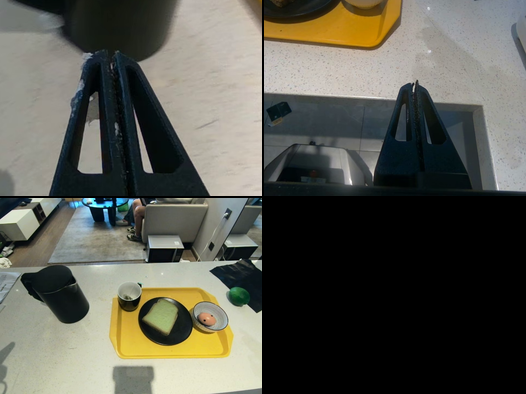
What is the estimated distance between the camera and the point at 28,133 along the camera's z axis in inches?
14.19

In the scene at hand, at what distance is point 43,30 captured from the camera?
415mm

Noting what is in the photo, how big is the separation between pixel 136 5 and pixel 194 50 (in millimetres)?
128

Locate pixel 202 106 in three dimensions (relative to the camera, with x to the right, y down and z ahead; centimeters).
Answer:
(7.7, 0.9, 40.8)

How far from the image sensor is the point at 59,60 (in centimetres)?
40.2

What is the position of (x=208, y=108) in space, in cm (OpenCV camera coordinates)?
(8.3, 1.1, 40.7)

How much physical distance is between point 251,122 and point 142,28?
0.157 metres

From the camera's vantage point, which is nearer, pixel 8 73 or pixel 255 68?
pixel 8 73

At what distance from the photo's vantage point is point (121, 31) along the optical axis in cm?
36.5

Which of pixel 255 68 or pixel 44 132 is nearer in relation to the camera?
pixel 44 132

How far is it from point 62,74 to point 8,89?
0.208 feet

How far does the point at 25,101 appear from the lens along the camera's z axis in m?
0.374

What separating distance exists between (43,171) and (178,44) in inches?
8.55

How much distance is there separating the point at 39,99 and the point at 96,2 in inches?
4.80

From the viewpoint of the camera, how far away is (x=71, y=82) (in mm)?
393

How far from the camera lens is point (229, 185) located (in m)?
0.374

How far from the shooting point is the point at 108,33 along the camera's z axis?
0.370 m

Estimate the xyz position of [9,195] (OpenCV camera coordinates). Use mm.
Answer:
(-117, 94, 333)

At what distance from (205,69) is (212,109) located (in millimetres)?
50

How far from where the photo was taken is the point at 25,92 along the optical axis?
14.89 inches

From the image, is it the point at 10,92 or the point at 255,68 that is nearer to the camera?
the point at 10,92
